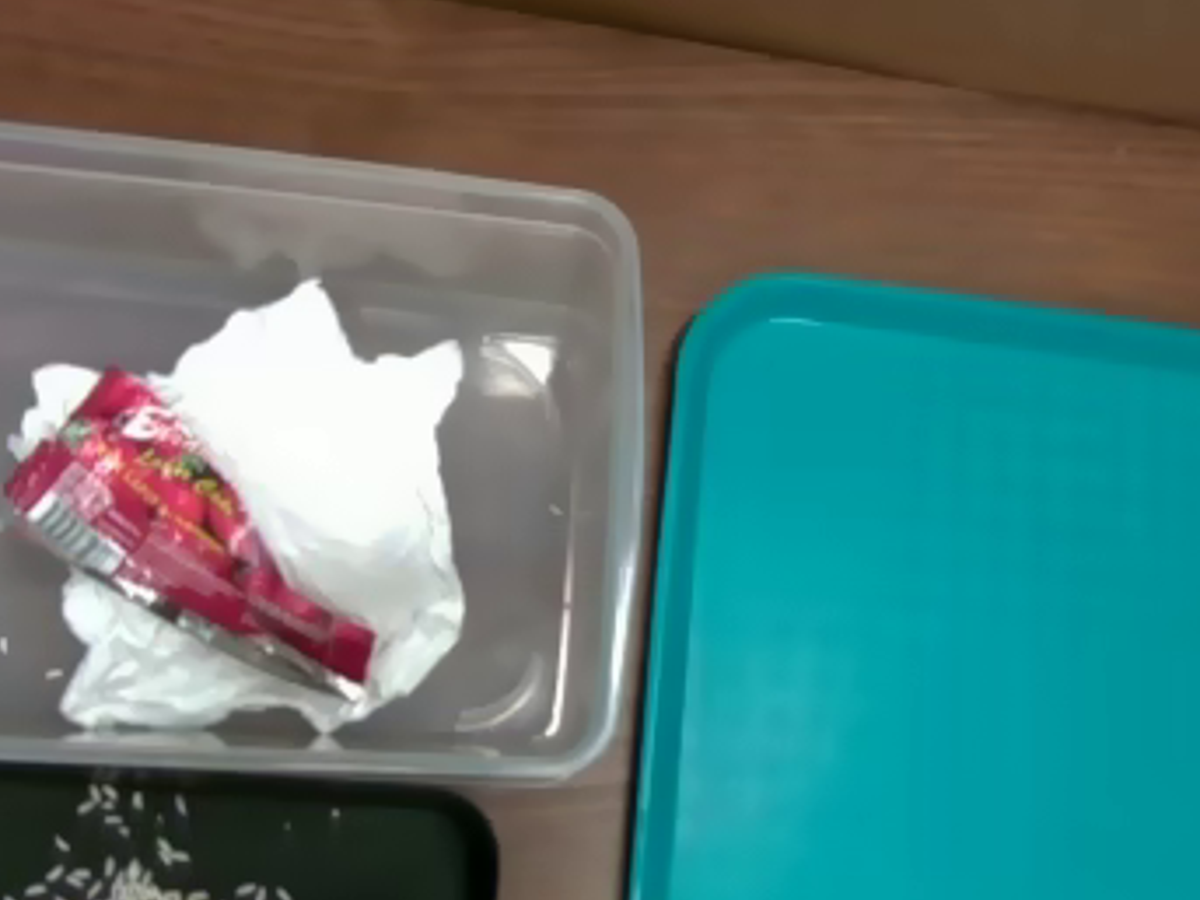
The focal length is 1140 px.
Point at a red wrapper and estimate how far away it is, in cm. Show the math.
Location: (124, 502)
Endpoints: (62, 432), (312, 682)
Apparent size = sqrt((312 - 62)^2 + (682 - 432)^2) = 354 px
Physical size: about 11.6 cm
Distance from the camera = focal length * physical size / apparent size = 1140 * 11.6 / 354 = 37.4 cm
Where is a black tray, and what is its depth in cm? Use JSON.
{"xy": [383, 852], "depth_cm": 42.3}
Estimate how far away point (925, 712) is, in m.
0.463
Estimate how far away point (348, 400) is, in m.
0.422
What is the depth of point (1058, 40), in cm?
46.9
